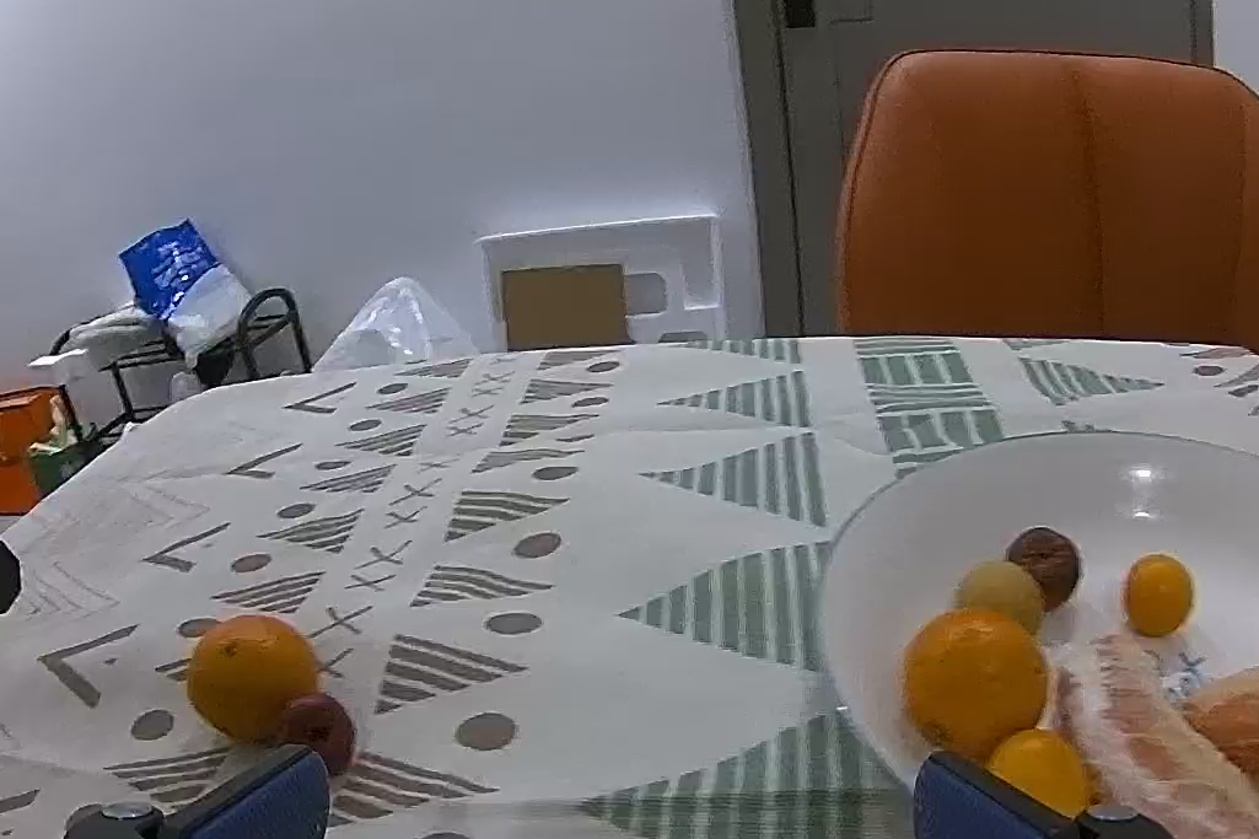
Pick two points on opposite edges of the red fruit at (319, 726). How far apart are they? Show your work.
Real span ≈ 2.4 cm
Edge pixels: (289, 704), (354, 753)
Span in the image = √((354 - 289)² + (753 - 704)²) = 81 px
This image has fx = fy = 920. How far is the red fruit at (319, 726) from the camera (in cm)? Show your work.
Depth = focal length × real span / span in the image = 920 × 2.4 / 81 = 27.3 cm
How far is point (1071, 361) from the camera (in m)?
0.43
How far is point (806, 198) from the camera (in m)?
1.55
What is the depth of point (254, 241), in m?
1.82
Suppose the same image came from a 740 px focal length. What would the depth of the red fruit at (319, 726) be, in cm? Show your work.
Depth = focal length × real span / span in the image = 740 × 2.4 / 81 = 21.9 cm
